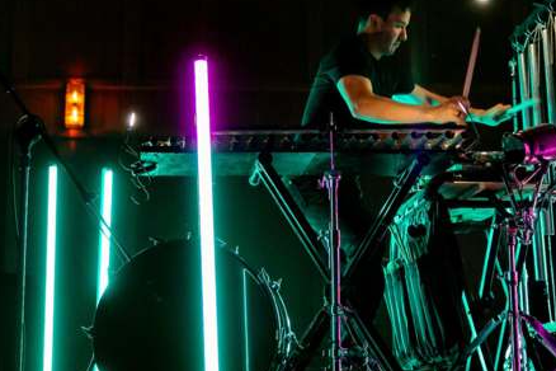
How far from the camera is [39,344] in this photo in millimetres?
5304

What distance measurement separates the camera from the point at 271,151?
13.2 ft

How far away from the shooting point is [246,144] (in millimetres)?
3988

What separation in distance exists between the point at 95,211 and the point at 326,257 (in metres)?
0.96

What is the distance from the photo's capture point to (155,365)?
152 inches

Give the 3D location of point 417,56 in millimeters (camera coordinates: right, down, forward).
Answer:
(1111, -1029, 8135)

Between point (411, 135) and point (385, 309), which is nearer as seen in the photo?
point (411, 135)

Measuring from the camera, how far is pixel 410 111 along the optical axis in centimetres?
427

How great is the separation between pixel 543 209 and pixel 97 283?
225cm

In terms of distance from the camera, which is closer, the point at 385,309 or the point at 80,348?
the point at 80,348

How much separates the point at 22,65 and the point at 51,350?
11.6ft

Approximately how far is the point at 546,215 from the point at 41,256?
2793 mm

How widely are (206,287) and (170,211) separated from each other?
3907mm

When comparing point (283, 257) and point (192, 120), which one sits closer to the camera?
point (192, 120)

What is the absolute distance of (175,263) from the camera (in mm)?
3905

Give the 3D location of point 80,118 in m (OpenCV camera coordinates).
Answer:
(-1.49, -0.50, 7.81)

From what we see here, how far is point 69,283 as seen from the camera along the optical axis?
507 centimetres

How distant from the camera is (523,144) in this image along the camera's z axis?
4.10 m

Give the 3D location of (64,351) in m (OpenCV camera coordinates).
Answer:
(-1.02, 0.79, 5.02)

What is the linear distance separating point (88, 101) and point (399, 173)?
4183 millimetres

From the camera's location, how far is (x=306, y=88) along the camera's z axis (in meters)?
8.04

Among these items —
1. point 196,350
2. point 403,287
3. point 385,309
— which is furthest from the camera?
point 385,309

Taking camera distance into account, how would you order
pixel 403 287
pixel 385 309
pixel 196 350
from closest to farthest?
pixel 196 350, pixel 403 287, pixel 385 309
